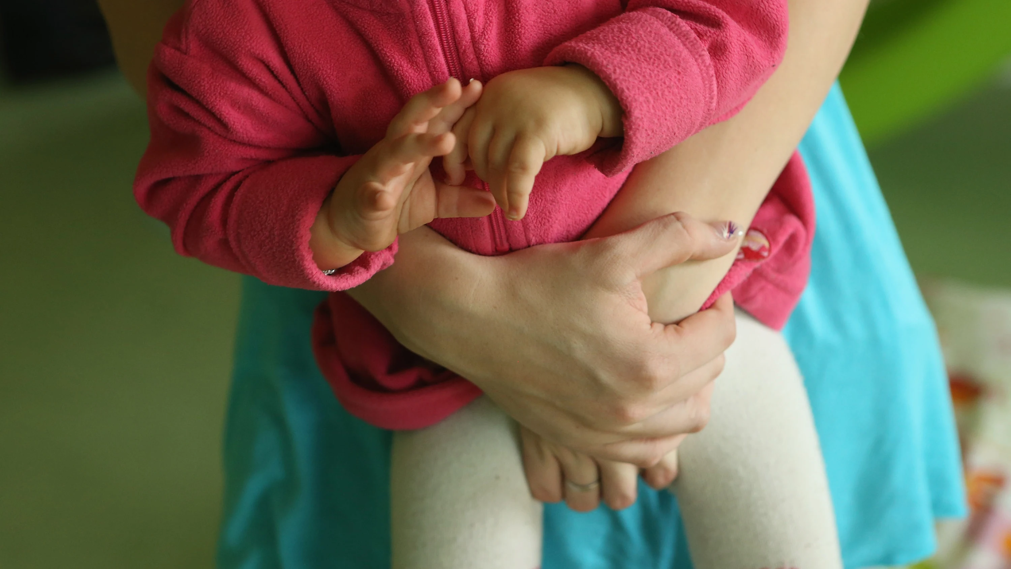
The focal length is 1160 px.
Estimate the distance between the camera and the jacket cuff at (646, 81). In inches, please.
Approx. 20.7in.
